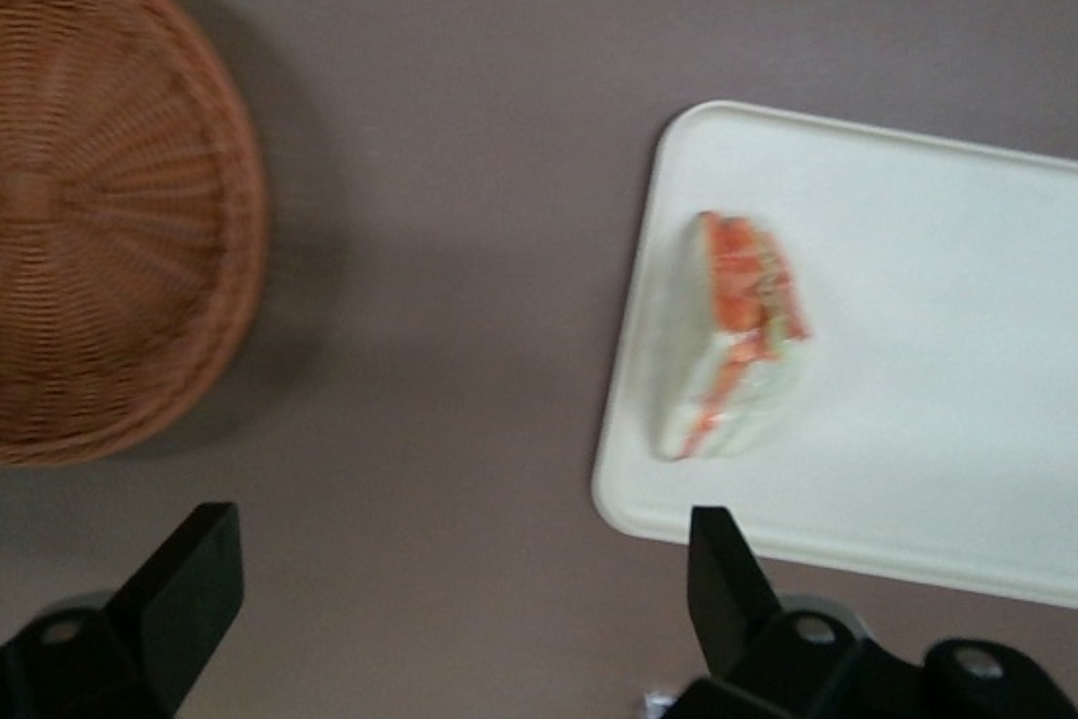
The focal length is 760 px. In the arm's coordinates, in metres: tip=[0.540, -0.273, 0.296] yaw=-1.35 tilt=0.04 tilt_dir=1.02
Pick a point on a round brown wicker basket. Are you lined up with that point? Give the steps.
Round brown wicker basket: at (32, 183)
Going straight down, the gripper lands at: (520, 292)
Gap right in the image: about -0.280 m
Gap up in the image: about 0.069 m
Image right, in the arm's axes = (cos(yaw), sin(yaw)) = (cos(-1.35), sin(-1.35)) = (0.219, -0.976)
Image up, in the arm's axes = (-sin(yaw), cos(yaw)) = (0.976, 0.219)
Move = gap right * image right + gap up * image up = -0.280 * (0.219, -0.976) + 0.069 * (0.976, 0.219) = (0.006, 0.288) m
Target = tip + move = (0.540, -0.273) + (0.006, 0.288) = (0.546, 0.015) m
Distance to move = sqrt(0.006^2 + 0.288^2) = 0.288 m
Lined up (within 0.02 m)? 0.288 >= 0.02, so no
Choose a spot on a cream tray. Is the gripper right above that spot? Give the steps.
Cream tray: at (992, 380)
Going straight down, the gripper lands at: (520, 292)
Gap right in the image: about 0.283 m
Gap up in the image: about -0.055 m
Image right, in the arm's axes = (cos(yaw), sin(yaw)) = (cos(-1.35), sin(-1.35)) = (0.219, -0.976)
Image up, in the arm's axes = (-sin(yaw), cos(yaw)) = (0.976, 0.219)
Move = gap right * image right + gap up * image up = 0.283 * (0.219, -0.976) + (-0.055) * (0.976, 0.219) = (0.008, -0.288) m
Target = tip + move = (0.540, -0.273) + (0.008, -0.288) = (0.548, -0.561) m
Distance to move = sqrt(0.008^2 + (-0.288)^2) = 0.288 m
Lined up (within 0.02 m)? 0.288 >= 0.02, so no
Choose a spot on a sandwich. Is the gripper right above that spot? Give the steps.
Sandwich: at (741, 334)
Going straight down, the gripper lands at: (520, 292)
Gap right in the image: about 0.107 m
Gap up in the image: about -0.004 m
Image right, in the arm's axes = (cos(yaw), sin(yaw)) = (cos(-1.35), sin(-1.35)) = (0.219, -0.976)
Image up, in the arm's axes = (-sin(yaw), cos(yaw)) = (0.976, 0.219)
Move = gap right * image right + gap up * image up = 0.107 * (0.219, -0.976) + (-0.004) * (0.976, 0.219) = (0.020, -0.105) m
Target = tip + move = (0.540, -0.273) + (0.020, -0.105) = (0.560, -0.378) m
Distance to move = sqrt(0.020^2 + (-0.105)^2) = 0.107 m
Lined up (within 0.02 m)? 0.107 >= 0.02, so no
